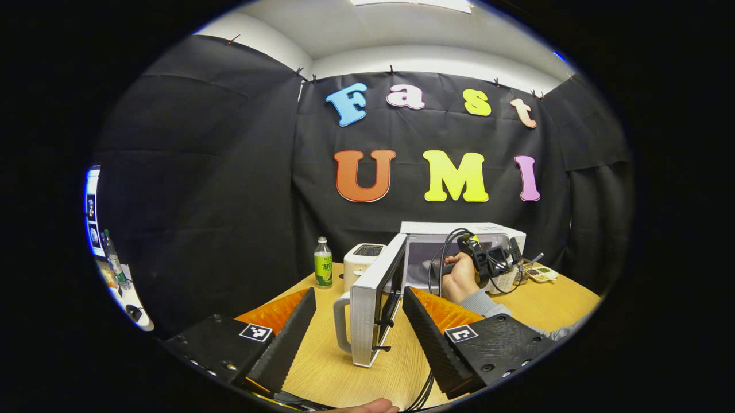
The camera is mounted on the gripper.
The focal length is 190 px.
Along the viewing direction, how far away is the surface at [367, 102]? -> Close to 91.9cm.
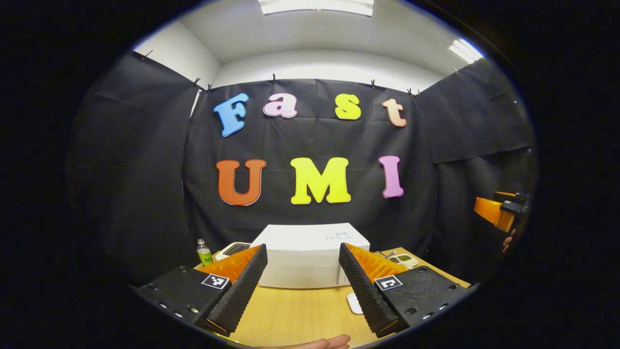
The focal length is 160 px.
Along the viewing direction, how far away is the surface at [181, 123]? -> Close to 70.4cm.
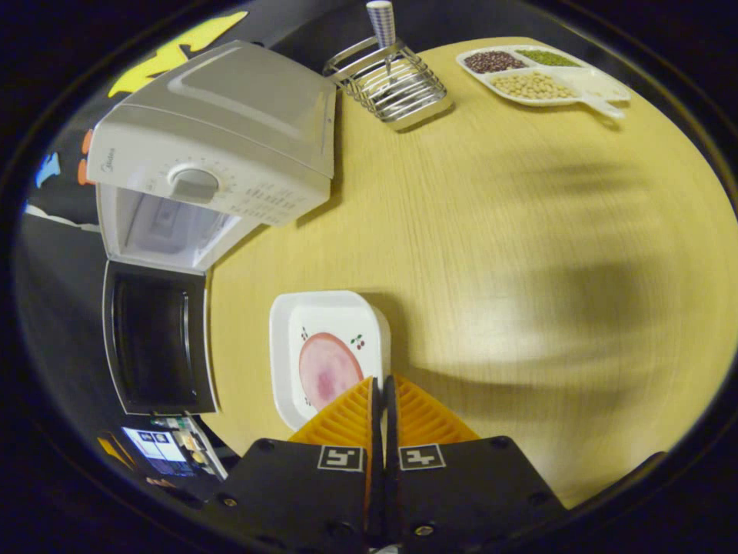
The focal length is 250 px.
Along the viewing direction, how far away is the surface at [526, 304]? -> Close to 11.9cm.
